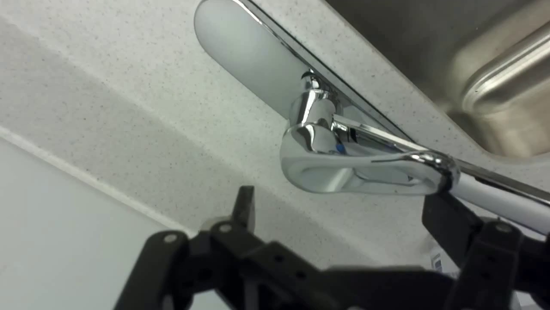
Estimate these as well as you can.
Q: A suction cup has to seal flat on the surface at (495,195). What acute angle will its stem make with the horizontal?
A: roughly 53°
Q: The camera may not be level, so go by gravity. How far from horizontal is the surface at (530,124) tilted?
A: roughly 86°
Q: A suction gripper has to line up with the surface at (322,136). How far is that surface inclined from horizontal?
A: roughly 89°
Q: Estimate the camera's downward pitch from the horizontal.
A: roughly 45°
